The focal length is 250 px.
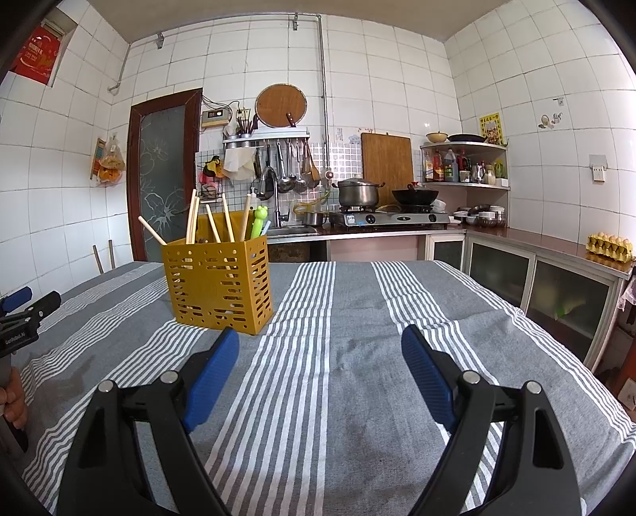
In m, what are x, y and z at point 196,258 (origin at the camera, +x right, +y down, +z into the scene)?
(-0.169, -0.004, 0.309)

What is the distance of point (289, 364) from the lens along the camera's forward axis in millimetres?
255

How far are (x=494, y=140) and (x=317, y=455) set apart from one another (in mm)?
2279

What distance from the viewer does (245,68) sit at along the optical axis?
1.38 m

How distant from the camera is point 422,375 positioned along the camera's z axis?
3.35 inches

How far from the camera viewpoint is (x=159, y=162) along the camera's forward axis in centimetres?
145.5

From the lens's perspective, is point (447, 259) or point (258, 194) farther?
point (258, 194)

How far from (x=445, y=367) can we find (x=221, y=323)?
12.51 inches

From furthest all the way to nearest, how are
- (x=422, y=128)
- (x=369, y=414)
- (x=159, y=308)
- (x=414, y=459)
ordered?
(x=422, y=128), (x=159, y=308), (x=369, y=414), (x=414, y=459)

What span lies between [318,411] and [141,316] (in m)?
0.36

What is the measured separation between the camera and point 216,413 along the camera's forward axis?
0.17m

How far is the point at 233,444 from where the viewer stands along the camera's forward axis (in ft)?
0.47

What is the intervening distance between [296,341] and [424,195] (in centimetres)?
139.7

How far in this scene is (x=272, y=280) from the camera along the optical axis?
1.763 ft

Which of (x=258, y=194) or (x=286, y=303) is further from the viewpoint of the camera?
(x=258, y=194)

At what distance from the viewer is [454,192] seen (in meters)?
1.92

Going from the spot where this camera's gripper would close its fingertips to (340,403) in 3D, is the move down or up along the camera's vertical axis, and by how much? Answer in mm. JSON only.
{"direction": "down", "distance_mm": 92}

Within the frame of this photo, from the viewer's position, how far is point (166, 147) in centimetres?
143.7

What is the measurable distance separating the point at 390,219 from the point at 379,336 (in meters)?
1.12

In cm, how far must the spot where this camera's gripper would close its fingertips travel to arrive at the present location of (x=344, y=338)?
18.5

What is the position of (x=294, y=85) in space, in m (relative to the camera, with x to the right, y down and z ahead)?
(-0.183, -1.326, 1.488)

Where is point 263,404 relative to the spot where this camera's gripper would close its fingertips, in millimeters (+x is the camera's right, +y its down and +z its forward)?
(-52, 95, 64)

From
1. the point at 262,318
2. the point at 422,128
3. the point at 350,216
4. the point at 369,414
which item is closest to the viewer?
the point at 369,414

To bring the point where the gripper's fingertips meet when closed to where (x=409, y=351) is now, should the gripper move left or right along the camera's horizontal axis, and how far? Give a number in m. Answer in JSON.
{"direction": "right", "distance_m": 0.041}

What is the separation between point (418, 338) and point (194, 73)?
2.19m

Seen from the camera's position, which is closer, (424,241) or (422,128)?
(424,241)

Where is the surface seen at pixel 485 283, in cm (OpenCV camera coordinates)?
(104.4, 13.8, 126.6)
